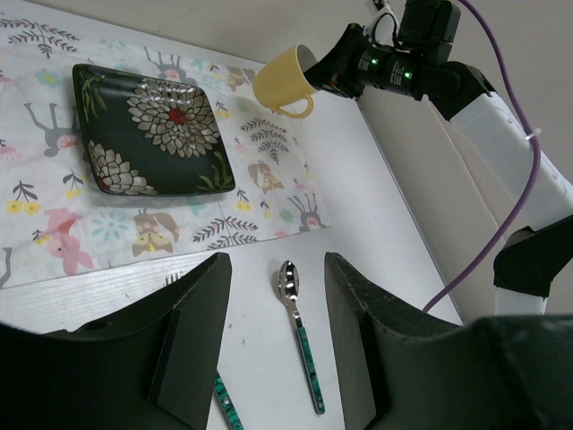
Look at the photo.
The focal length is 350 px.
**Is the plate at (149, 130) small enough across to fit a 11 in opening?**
Yep

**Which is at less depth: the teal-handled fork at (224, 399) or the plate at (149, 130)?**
teal-handled fork

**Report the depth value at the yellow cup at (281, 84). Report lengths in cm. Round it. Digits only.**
57

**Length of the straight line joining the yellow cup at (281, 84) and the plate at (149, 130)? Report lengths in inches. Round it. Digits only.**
9

